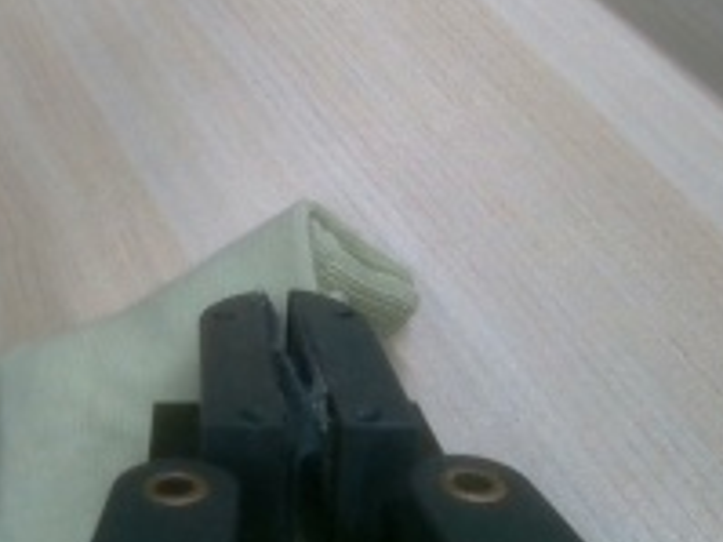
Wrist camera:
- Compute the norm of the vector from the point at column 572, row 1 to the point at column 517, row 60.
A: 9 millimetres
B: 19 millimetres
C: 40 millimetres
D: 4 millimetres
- B
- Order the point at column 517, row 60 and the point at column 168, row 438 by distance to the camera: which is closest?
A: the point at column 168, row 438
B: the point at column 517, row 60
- A
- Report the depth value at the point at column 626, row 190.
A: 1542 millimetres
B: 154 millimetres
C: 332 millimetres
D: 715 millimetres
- B
